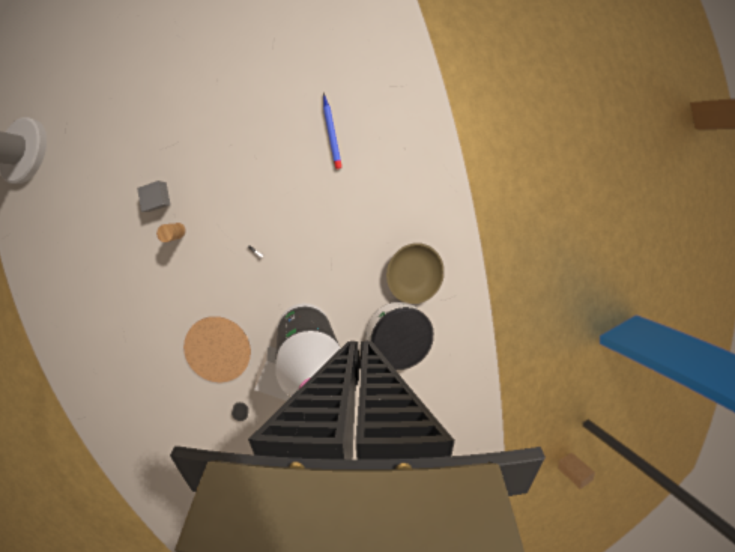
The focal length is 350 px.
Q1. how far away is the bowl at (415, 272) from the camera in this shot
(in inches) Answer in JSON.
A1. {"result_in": 17.7}

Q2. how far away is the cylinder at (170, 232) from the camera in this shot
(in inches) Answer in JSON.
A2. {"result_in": 12.9}

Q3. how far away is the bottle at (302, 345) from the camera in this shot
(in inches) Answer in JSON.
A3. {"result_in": 11.8}

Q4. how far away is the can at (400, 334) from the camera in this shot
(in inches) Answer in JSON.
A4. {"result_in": 16.7}

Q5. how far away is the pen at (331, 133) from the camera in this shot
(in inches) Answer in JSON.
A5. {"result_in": 15.3}

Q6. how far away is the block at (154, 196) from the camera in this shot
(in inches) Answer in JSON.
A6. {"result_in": 13.2}

